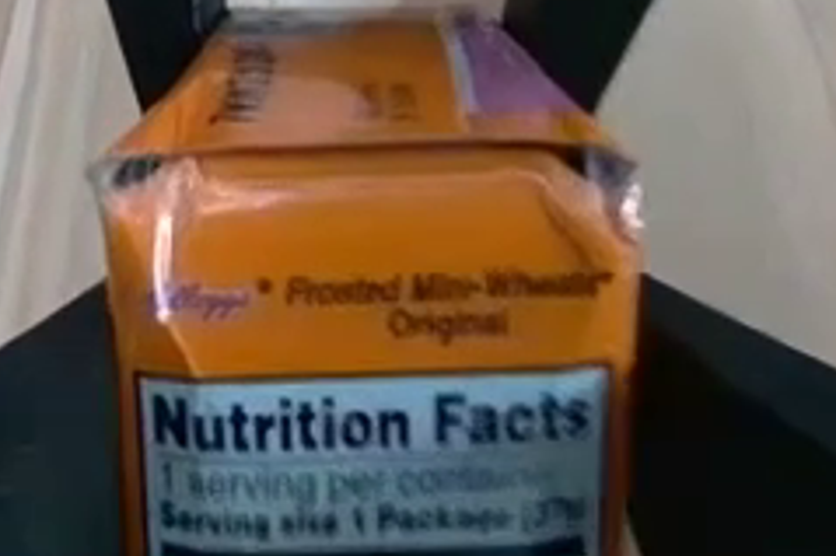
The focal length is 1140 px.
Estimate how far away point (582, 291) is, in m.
0.08
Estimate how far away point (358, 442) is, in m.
0.09
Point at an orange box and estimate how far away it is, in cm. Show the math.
Position in the image: (372, 201)
Edge pixels: (120, 379), (627, 379)
Apparent size = 627 − 120 = 507 px
True size ≈ 3.8 cm
Distance from the camera = focal length × true size / apparent size = 1140 × 3.8 / 507 = 8.5 cm
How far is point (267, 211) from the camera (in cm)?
8.4
